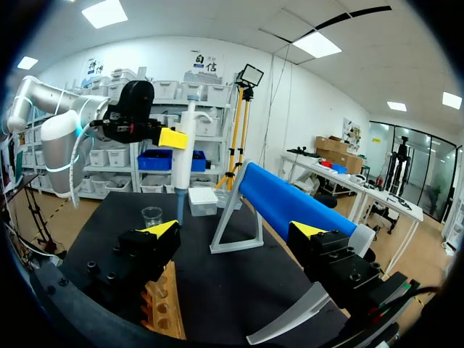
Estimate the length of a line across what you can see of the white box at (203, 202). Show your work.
True size ~ 10.5 cm
Endpoints: (189, 202), (217, 202)
Size in the image = 217 - 189 = 28 px
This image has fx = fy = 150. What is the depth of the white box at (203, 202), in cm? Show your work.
Depth = focal length * true size / size in the image = 150 * 10.5 / 28 = 56.2 cm
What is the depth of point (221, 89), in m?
1.658
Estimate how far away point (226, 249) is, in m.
0.398
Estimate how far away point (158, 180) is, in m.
1.977
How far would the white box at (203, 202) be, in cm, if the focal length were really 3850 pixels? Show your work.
Depth = focal length * true size / size in the image = 3850 * 10.5 / 28 = 1443.8 cm
